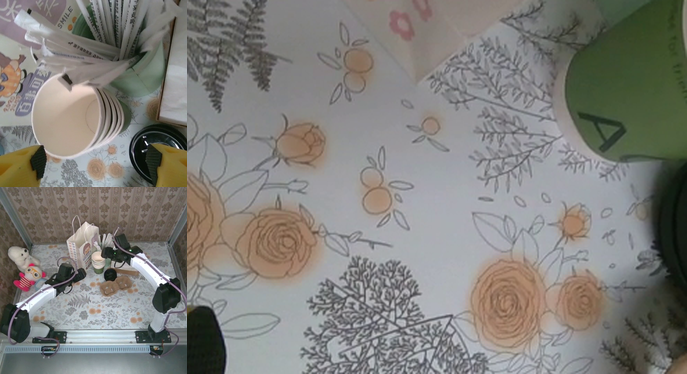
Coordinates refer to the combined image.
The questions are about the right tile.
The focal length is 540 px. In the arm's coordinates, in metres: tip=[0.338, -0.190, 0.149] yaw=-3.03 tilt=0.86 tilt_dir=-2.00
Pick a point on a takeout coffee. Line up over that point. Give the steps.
Takeout coffee: pixel (641, 87)
Where the gripper would land: (304, 301)
Offset right in the image ≈ 0.121 m
Offset up in the image ≈ 0.086 m
Image right, in the arm's axes = (cos(yaw), sin(yaw)) = (cos(-3.03), sin(-3.03)) = (-0.994, -0.111)
Image up, in the arm's axes = (-sin(yaw), cos(yaw)) = (0.111, -0.994)
Move = offset right × image right + offset up × image up = 0.121 × (-0.994, -0.111) + 0.086 × (0.111, -0.994) = (-0.111, -0.099) m
Target = tip + move = (0.338, -0.190) + (-0.111, -0.099) = (0.227, -0.289) m
Length of the move = √((-0.111)² + (-0.099)²) = 0.149 m
Lined up to begin with (within 0.02 m)? 0.149 ≥ 0.02, so no
